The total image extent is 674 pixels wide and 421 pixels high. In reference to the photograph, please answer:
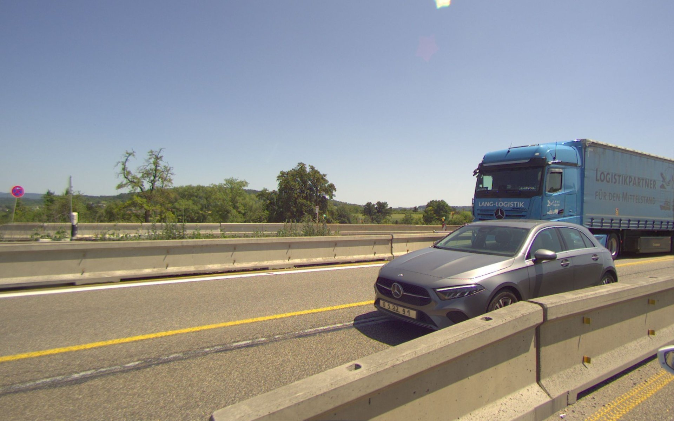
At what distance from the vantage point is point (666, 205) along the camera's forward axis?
14826mm

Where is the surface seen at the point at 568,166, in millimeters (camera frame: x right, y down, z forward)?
(7304, -1431, 11043)

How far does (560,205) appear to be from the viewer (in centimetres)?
1084

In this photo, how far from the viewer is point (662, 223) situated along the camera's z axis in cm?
1475

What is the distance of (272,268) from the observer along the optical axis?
8911 mm

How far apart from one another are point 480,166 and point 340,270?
6689mm

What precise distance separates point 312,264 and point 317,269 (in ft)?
2.53

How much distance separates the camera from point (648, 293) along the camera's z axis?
397cm

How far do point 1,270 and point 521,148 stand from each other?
13205 millimetres

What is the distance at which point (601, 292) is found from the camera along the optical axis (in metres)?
3.22

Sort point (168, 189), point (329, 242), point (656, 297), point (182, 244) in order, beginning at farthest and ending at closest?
1. point (168, 189)
2. point (329, 242)
3. point (182, 244)
4. point (656, 297)

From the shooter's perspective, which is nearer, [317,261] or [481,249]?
[481,249]

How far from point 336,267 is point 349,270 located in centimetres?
51

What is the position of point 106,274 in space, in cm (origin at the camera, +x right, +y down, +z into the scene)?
(-472, 120, 699)

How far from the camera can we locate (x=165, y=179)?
4164cm

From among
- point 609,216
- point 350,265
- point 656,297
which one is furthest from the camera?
point 609,216

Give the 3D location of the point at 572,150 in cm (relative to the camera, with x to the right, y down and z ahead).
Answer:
(749, -195, 1114)

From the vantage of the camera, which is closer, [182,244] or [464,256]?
[464,256]

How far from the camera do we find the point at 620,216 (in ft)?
42.7

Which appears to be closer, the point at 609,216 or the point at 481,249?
the point at 481,249

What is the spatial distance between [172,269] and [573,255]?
7614 millimetres

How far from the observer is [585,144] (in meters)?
11.8

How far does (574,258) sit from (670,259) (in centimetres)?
1134
